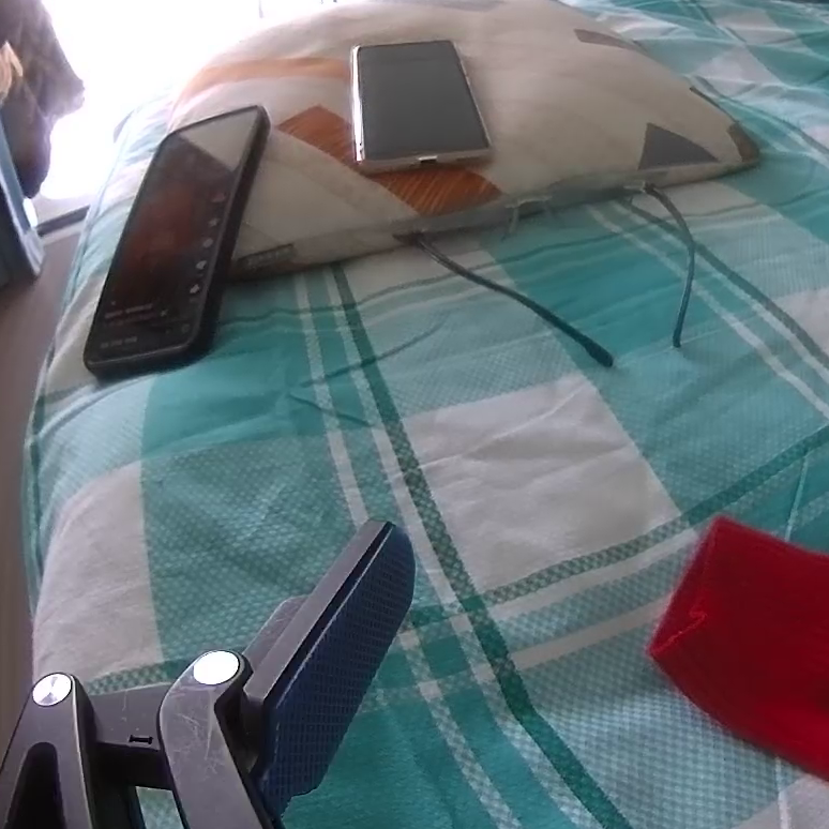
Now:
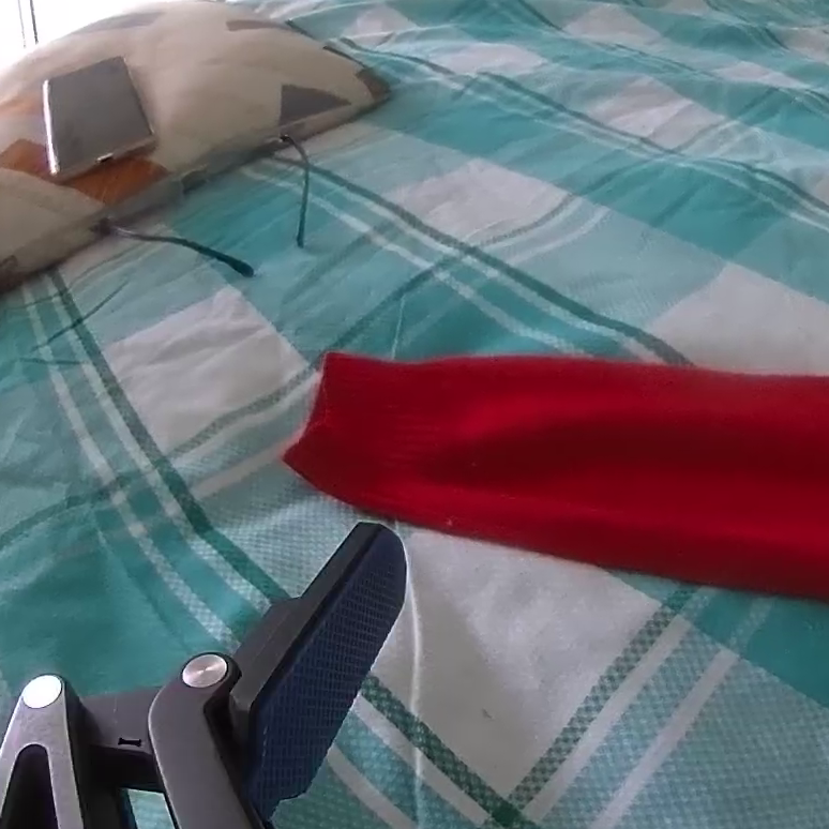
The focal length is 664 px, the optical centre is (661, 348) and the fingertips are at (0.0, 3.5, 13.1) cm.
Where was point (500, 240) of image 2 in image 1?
out of view
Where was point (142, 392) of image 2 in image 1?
[455, 497]
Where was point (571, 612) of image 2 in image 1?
out of view
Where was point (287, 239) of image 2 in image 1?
[659, 330]
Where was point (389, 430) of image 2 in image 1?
[786, 638]
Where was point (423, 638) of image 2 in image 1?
out of view
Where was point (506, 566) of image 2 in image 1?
out of view
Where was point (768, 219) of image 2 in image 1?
out of view
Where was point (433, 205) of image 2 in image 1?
out of view
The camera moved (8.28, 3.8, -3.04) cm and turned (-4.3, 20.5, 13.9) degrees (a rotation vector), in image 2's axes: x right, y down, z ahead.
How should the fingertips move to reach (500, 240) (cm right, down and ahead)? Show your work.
In image 1: out of view, so can't triangulate
Depth ≈ 30.4 cm
Right of the camera ≈ -7.6 cm
Down from the camera ≈ -5.1 cm
From the fingertips = (right, down, depth) − fingertips = (-7.6, -5.1, 30.4) − (0.0, 3.5, 13.1) = (-7.6, -8.6, 17.3) cm
Between the fingers? no
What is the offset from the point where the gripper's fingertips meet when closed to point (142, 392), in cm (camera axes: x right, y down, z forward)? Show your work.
In image 1: (455, 497)
Lens distortion: significant, but it mostly cancels in the depth
Without the rotation = (455, 497) rotated by (4.3, -20.5, -13.9) degrees = (205, 553)
Disparity in y = 553 − 392 = 161 px
Pixels from centre = 553 − 348 = 205 px
Depth = (focal length × move down − pixels from centre × move ahead) / disparity = (664 × 3.8 − 205 × (-3.04)) / 161 = (2523.2 − (-623.2)) / 161 = 3146.4 / 161 = 19.5 cm
Right of the camera ≈ -19.7 cm
Down from the camera ≈ 1.7 cm
From the fingertips = (right, down, depth) − fingertips = (-19.7, 1.7, 19.5) − (0.0, 3.5, 13.1) = (-19.7, -1.8, 6.4) cm
Between the fingers? no
